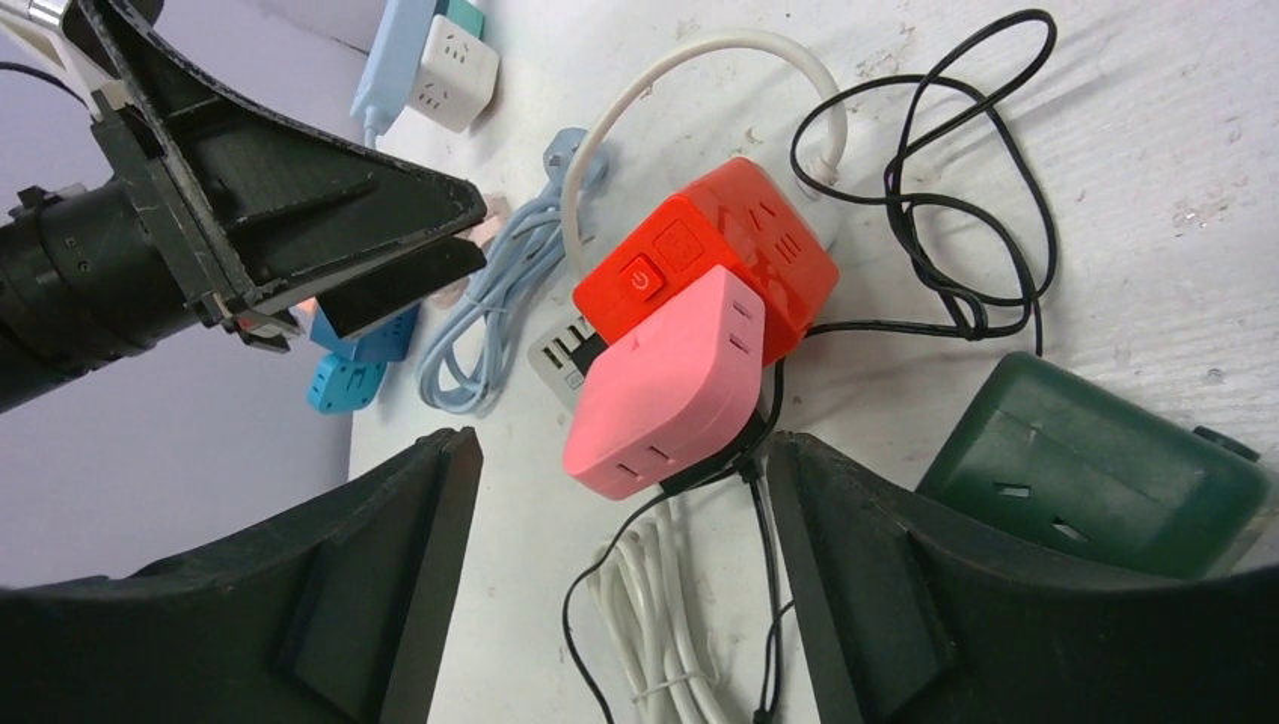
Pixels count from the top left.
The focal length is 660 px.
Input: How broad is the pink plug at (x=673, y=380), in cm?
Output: Approx. 7.0 cm.
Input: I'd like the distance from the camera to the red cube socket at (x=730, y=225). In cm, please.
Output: Approx. 20.1 cm.
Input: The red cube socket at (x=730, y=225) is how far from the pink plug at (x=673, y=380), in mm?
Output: Approx. 59 mm.
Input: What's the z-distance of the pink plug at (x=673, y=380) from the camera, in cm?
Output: Approx. 17.1 cm.
